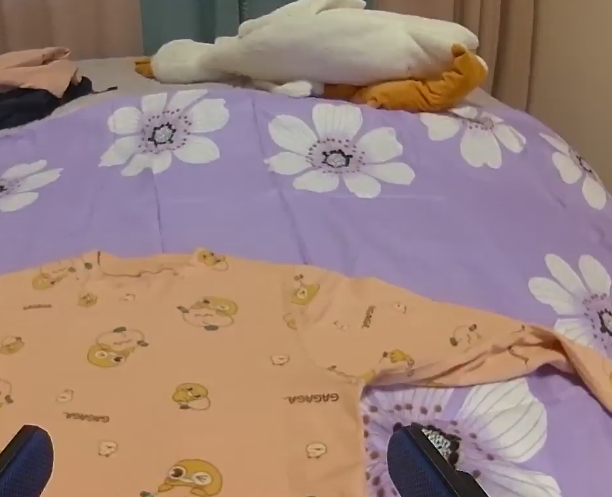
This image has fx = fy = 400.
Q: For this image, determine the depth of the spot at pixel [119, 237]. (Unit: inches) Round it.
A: approx. 16 inches
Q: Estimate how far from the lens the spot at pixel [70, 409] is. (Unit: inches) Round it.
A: approx. 9 inches
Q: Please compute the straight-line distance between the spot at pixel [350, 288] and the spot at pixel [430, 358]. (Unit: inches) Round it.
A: approx. 4 inches
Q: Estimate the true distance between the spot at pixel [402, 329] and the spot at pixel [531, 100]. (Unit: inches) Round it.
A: approx. 62 inches
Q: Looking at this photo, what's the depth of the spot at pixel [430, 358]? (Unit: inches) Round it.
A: approx. 12 inches
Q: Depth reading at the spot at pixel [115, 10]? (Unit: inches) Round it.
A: approx. 47 inches
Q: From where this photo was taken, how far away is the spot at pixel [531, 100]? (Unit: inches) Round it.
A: approx. 56 inches
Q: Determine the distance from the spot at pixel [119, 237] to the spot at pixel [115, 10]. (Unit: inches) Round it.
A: approx. 50 inches
